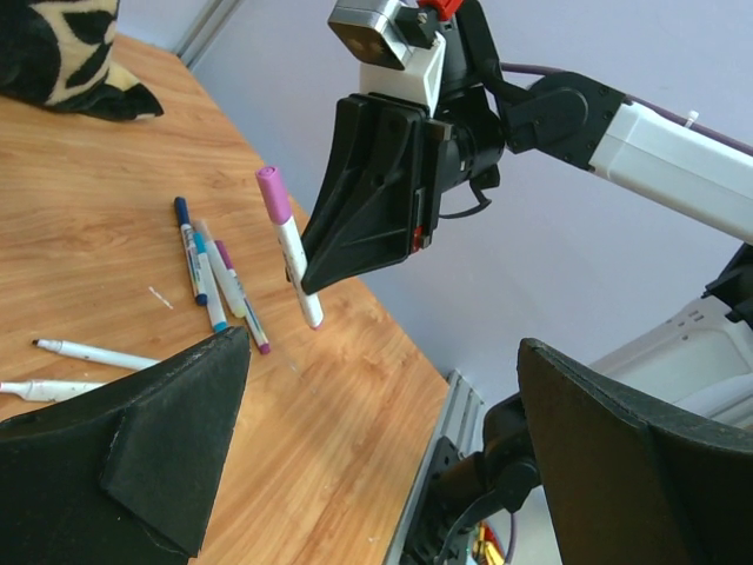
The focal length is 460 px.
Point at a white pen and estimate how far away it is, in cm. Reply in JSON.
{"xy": [64, 347], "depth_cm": 29.0}
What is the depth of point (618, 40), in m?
0.633
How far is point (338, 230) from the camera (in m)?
0.283
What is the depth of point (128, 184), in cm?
45.4
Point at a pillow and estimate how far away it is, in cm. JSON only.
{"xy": [55, 44], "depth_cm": 37.5}
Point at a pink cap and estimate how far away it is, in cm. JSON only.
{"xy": [267, 177], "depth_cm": 23.7}
